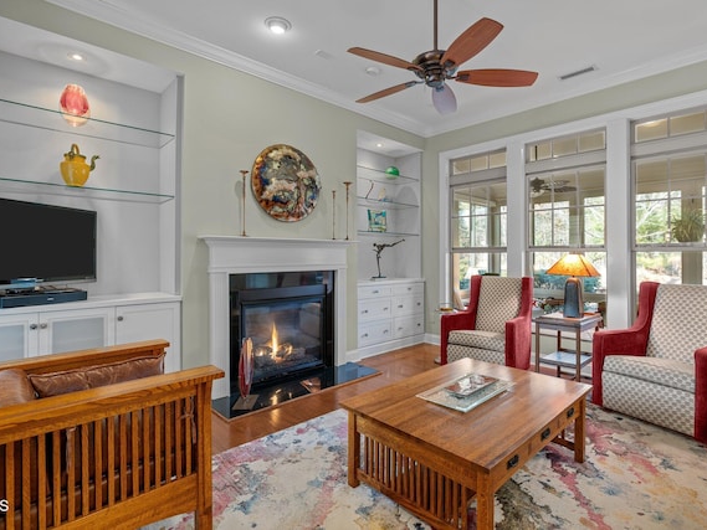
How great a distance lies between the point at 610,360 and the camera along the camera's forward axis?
291 cm

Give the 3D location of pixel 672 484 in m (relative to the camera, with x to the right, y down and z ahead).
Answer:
(1.68, 1.15, 1.99)

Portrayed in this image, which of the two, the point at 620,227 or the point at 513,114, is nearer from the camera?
the point at 620,227

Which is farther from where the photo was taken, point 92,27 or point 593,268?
point 593,268

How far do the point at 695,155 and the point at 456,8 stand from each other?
8.67 ft

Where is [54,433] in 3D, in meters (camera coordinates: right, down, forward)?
(-1.01, 0.57, 1.35)

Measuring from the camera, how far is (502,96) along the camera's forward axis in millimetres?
4282

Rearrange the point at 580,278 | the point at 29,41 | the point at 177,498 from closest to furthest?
the point at 177,498, the point at 29,41, the point at 580,278

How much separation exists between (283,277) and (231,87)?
5.88 feet

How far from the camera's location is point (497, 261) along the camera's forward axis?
16.1ft

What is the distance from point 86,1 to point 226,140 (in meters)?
1.27

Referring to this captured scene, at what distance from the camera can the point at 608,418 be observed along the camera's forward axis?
9.20ft

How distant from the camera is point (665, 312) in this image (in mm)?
3057

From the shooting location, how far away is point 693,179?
11.4 feet

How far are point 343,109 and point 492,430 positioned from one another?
12.3 feet

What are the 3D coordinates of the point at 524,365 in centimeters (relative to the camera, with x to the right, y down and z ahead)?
(163, 96, 365)

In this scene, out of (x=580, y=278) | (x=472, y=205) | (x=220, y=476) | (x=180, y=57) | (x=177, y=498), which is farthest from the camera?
(x=472, y=205)

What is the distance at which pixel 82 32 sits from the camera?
2.79 m

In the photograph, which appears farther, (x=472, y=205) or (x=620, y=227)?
(x=472, y=205)

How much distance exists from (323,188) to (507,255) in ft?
7.68

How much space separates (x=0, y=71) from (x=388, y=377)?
3964 mm

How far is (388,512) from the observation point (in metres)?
1.84

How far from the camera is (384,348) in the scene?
4924 millimetres
